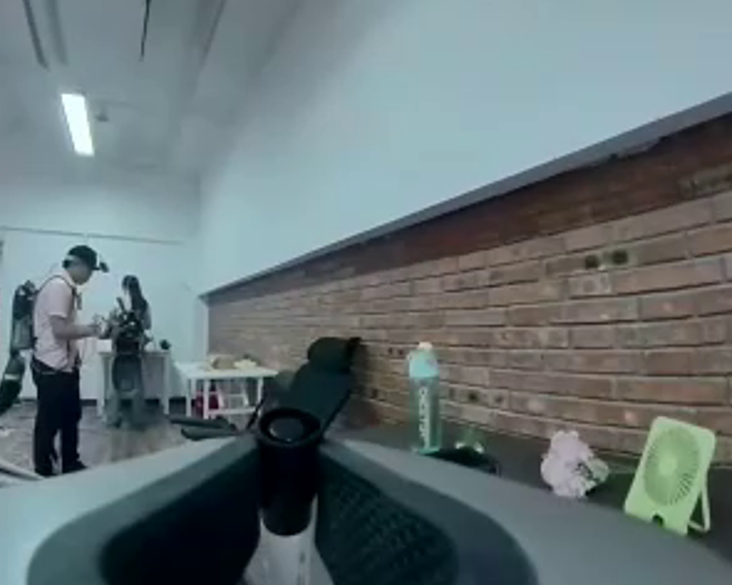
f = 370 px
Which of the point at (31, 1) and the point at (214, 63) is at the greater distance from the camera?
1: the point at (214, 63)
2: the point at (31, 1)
1
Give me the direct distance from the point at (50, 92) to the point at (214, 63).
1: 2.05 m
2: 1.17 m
1
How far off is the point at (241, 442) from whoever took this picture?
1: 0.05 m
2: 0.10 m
2
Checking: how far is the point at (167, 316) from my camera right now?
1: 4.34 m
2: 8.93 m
1
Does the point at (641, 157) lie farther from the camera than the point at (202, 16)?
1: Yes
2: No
2
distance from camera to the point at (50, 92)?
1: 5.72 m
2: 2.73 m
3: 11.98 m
2
